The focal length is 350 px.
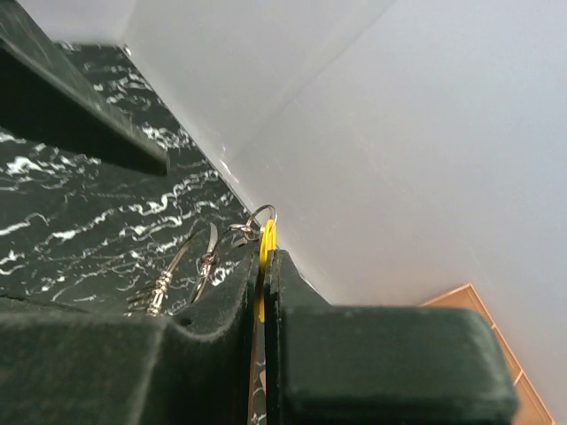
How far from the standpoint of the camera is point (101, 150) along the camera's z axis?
0.157 m

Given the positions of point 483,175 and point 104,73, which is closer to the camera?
point 483,175

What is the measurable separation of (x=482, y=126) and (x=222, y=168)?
520 millimetres

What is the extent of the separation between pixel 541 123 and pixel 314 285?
1.717ft

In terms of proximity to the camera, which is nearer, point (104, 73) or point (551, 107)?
point (551, 107)

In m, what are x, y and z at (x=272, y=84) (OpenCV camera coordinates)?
(-0.023, -0.263, 0.696)

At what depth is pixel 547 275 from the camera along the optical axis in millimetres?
582

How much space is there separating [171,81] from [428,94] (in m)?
0.556

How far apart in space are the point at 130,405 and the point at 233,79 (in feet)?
2.514

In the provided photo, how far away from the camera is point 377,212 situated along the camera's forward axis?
0.686m

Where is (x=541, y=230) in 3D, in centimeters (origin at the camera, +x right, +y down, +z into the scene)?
(42.3, 2.4, 56.6)

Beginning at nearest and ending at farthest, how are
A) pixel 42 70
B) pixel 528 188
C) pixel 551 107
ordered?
pixel 42 70
pixel 551 107
pixel 528 188

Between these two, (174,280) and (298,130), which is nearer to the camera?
(174,280)

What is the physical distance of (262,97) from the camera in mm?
714

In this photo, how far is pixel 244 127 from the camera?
754 mm

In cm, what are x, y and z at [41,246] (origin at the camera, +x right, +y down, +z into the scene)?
(-32.6, 4.1, 46.3)

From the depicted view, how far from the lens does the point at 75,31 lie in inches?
27.94

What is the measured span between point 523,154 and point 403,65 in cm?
23.9

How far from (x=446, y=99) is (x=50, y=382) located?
64.8 cm

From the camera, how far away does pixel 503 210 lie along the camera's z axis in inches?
23.01

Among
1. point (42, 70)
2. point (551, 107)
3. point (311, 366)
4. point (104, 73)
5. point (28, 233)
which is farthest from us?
point (104, 73)

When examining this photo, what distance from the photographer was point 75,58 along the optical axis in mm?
687

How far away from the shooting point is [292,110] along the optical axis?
27.35 inches
